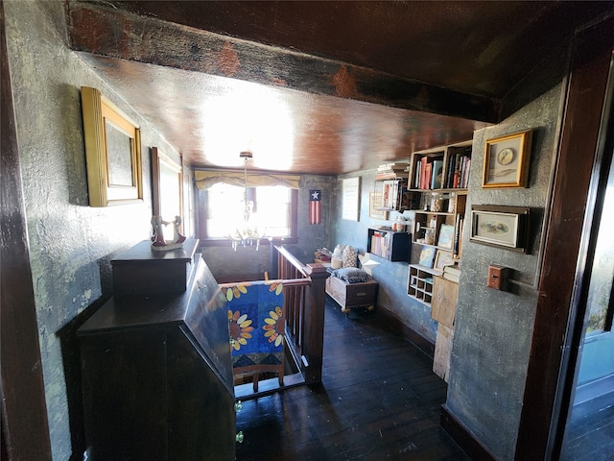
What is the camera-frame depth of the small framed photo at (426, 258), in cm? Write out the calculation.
Edge pixels: (429, 246), (425, 267)
Real size parallel to the image plane ≈ 23.0 cm
Apparent size = √((429 − 425)² + (267 − 246)²) = 21 px
Focal length ≈ 250 px
Depth = focal length × real size / apparent size = 250 × 23.0 / 21 = 273.8 cm
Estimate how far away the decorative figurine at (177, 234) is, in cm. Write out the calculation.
Edge pixels: (159, 216), (159, 251)
Real size parallel to the image plane ≈ 16.1 cm
Apparent size = 251 − 216 = 35 px
Depth = focal length × real size / apparent size = 250 × 16.1 / 35 = 115.0 cm
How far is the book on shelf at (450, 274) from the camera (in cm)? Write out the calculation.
Edge pixels: (456, 265), (456, 283)
Real size parallel to the image plane ≈ 16.4 cm
Apparent size = 283 − 265 = 18 px
Depth = focal length × real size / apparent size = 250 × 16.4 / 18 = 227.8 cm
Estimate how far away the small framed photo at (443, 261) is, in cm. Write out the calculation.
Edge pixels: (440, 249), (440, 271)
Real size parallel to the image plane ≈ 22.1 cm
Apparent size = 271 − 249 = 22 px
Depth = focal length × real size / apparent size = 250 × 22.1 / 22 = 251.1 cm
